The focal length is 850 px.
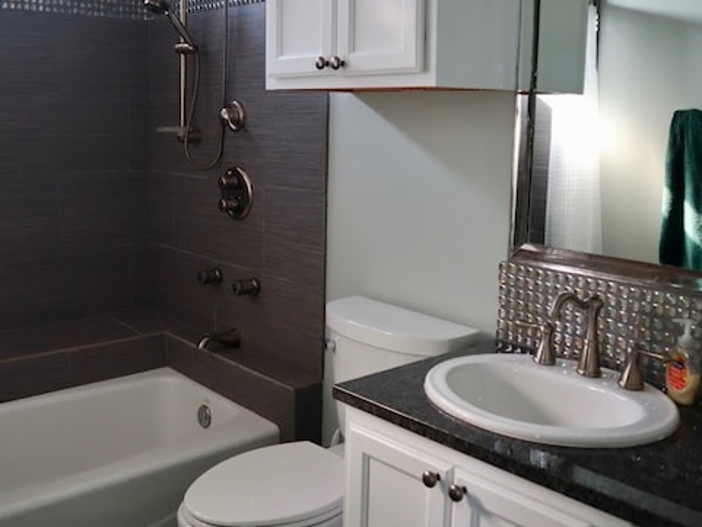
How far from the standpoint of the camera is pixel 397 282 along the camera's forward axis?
255 centimetres

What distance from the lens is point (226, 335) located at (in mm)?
3165

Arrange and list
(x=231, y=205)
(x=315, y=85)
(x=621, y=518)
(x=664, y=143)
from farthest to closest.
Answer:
(x=231, y=205) → (x=315, y=85) → (x=664, y=143) → (x=621, y=518)

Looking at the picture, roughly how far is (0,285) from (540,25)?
91.4 inches

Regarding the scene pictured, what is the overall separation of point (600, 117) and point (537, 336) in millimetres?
552

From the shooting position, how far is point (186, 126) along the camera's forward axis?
3234 millimetres

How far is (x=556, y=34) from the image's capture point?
2078mm

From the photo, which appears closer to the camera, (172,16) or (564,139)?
(564,139)

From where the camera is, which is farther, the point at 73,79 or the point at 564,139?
the point at 73,79

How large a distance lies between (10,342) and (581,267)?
221cm

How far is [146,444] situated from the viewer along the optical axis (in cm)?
323

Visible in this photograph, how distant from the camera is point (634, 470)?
4.79 ft

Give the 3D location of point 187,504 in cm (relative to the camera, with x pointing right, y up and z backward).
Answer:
(-41, -60, -212)

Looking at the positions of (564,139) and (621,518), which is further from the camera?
(564,139)

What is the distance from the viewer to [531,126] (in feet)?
6.99

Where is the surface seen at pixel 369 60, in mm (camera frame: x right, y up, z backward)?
(46, 488, -2027)

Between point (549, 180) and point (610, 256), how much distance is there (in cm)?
27

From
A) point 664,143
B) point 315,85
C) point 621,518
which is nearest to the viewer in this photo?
point 621,518

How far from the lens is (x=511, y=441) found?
1.57m

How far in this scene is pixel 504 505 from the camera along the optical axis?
1550 mm

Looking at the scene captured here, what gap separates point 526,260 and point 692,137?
51cm

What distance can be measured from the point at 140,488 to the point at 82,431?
745 millimetres

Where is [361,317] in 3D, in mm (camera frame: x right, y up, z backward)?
(28, -152, -2391)
